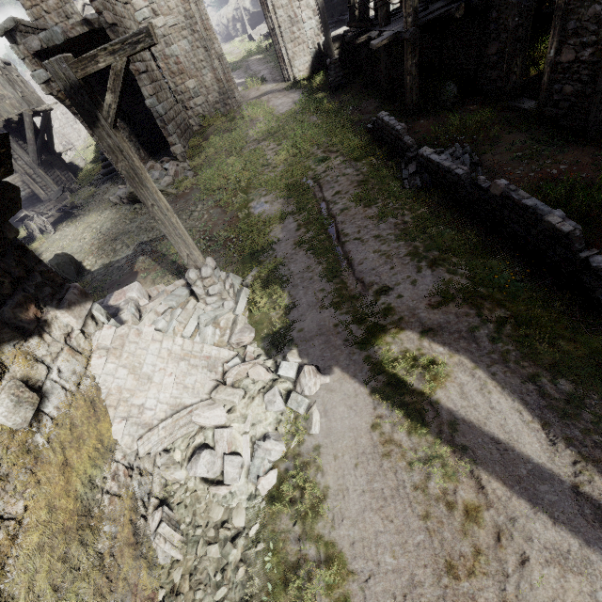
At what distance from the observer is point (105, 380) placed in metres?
4.34

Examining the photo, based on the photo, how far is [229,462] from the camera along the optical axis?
4.25 m

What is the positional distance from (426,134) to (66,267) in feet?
42.9

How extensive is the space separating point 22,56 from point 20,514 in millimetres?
16533

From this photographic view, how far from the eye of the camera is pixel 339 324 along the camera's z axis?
5.50 m

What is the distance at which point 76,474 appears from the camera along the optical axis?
3416mm

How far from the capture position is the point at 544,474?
3.24 m

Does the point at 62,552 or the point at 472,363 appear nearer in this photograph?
the point at 62,552

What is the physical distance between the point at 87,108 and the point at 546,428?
24.1 ft

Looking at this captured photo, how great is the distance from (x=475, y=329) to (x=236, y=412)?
3884 millimetres

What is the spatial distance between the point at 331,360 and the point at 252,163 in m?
9.89

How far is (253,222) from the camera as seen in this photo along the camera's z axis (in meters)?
9.03

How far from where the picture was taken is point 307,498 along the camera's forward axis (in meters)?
3.79

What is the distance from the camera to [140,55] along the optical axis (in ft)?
46.6

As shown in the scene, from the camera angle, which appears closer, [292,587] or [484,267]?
[292,587]

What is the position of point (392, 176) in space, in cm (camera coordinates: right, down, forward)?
(254, -345, 834)

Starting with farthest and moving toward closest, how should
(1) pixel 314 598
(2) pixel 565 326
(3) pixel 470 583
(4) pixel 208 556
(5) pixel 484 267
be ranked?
(5) pixel 484 267 > (2) pixel 565 326 > (4) pixel 208 556 > (1) pixel 314 598 > (3) pixel 470 583

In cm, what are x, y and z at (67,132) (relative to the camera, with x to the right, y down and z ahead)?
(-2941, -2125, 3788)

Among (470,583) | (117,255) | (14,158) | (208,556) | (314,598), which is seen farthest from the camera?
(14,158)

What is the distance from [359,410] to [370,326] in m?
1.43

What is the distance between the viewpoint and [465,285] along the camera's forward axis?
5.18 meters

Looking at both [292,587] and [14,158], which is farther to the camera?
[14,158]

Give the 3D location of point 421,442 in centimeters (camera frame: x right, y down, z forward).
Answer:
(154, 180, 383)
